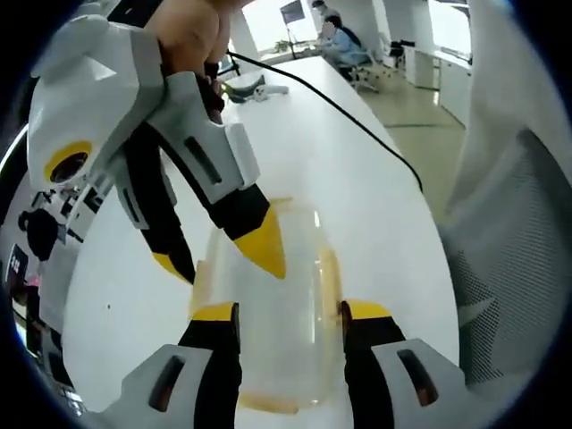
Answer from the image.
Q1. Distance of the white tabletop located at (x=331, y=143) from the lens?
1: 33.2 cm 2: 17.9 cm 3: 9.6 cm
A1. 1

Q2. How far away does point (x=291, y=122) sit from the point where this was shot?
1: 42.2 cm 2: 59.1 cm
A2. 1

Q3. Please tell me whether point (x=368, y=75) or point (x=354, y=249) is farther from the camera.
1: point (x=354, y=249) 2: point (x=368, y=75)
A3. 2

